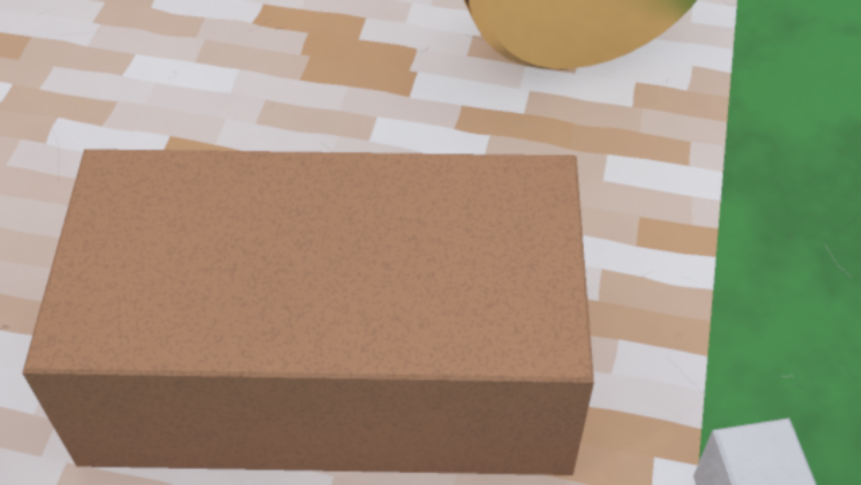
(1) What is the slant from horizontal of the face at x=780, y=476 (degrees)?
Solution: About 0 degrees.
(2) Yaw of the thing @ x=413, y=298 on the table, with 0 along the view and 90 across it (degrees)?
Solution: About 89 degrees.
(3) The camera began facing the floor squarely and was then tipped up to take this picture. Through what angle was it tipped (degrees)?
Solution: About 37 degrees.
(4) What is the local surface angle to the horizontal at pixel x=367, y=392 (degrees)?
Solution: About 90 degrees.
